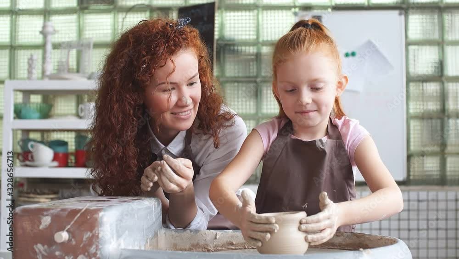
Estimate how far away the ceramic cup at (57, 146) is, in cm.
290.6
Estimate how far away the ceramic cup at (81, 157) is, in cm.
288.9
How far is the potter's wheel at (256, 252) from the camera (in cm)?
95.1
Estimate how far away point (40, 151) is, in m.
2.81
